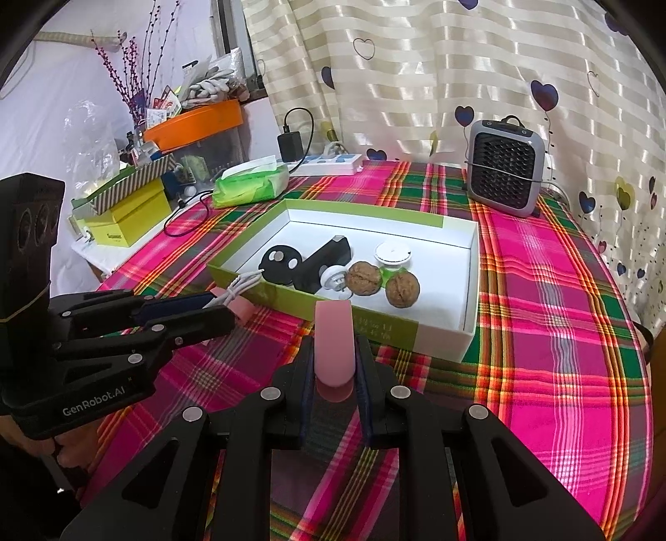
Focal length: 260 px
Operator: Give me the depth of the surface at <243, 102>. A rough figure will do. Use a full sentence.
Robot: Seen from the camera, the surface at <243, 102> lies at a depth of 55 centimeters.
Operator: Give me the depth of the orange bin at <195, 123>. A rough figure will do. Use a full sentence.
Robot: Seen from the camera, the orange bin at <195, 123> lies at a depth of 44 centimeters.
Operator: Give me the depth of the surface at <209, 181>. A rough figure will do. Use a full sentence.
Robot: Seen from the camera, the surface at <209, 181> lies at a depth of 56 centimeters.
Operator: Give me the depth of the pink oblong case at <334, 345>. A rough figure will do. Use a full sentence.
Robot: Seen from the camera, the pink oblong case at <334, 345> lies at a depth of 11 centimeters.
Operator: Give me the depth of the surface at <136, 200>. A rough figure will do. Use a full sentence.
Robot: Seen from the camera, the surface at <136, 200> lies at a depth of 40 centimeters.
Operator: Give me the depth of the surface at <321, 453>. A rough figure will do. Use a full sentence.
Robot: Seen from the camera, the surface at <321, 453> lies at a depth of 13 centimeters.
